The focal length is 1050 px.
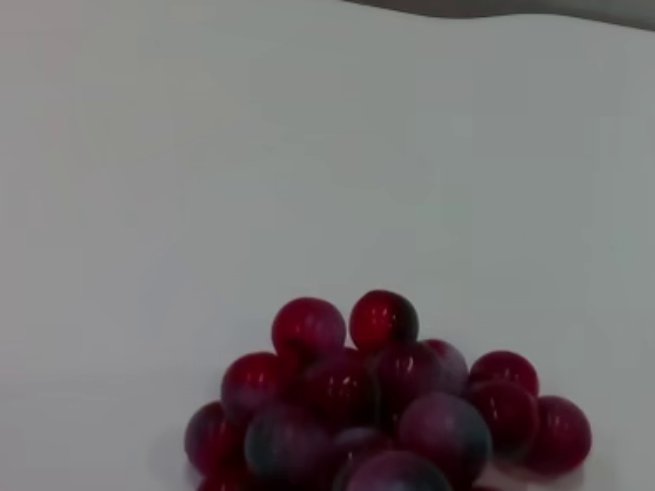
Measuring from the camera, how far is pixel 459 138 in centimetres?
39.7

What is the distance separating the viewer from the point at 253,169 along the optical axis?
37.0cm

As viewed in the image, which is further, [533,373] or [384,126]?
[384,126]

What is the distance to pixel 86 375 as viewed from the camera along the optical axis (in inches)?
11.40

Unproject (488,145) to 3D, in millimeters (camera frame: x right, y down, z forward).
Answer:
(60, -37, 396)

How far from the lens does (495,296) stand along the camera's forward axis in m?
0.332

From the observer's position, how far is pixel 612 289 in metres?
0.340

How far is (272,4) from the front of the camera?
1.526ft

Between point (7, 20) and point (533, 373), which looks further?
point (7, 20)

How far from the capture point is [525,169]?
38.6 cm

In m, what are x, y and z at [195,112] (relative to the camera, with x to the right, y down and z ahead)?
(-0.050, -0.050, 0.395)

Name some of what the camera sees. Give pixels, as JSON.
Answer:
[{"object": "grape", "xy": [389, 470]}]

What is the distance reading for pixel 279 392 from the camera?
0.252 meters

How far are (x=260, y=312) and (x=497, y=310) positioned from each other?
0.073 metres

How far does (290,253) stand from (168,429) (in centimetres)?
8.1

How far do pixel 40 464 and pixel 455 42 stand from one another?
0.877 feet

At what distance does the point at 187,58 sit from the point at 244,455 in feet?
0.722

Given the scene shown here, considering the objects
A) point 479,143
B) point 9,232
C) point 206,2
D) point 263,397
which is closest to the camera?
point 263,397
